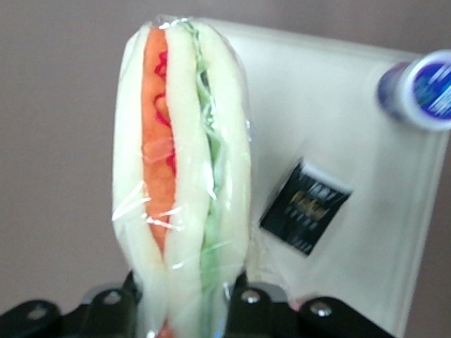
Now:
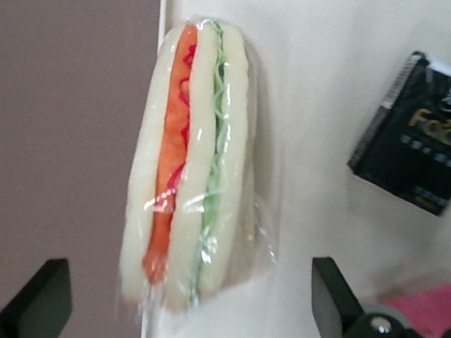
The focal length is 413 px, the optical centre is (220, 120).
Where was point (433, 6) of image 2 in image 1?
[312, 132]
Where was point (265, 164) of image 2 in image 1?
hidden
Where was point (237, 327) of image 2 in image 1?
hidden
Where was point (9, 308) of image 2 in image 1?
on the gripper
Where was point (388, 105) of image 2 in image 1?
[281, 188]
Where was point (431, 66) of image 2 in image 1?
[302, 170]
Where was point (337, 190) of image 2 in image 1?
[252, 237]
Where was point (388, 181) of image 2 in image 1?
[278, 233]
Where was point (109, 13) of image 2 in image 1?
hidden
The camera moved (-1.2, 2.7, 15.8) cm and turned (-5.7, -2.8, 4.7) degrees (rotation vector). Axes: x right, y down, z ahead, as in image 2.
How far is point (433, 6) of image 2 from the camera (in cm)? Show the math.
Same point in image 1: (312, 132)
Lens distortion: small
With the camera's turn undone = (312, 132) rotated by (5.7, 2.8, -4.7) degrees = (333, 82)
Disparity in x = 333 - 433 = -100 px
Pixels from centre = 333 - 220 = 113 px
Depth = (focal length * move right - pixels from centre * move ahead) / disparity = (413 * (-1.2) - 113 * 15.8) / (-100) = (-495.6 - 1785.4) / (-100) = -2281 / (-100) = 22.8 cm
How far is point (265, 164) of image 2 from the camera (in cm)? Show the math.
Same point in image 1: hidden, so can't triangulate
Depth by eye ~ 25.0 cm
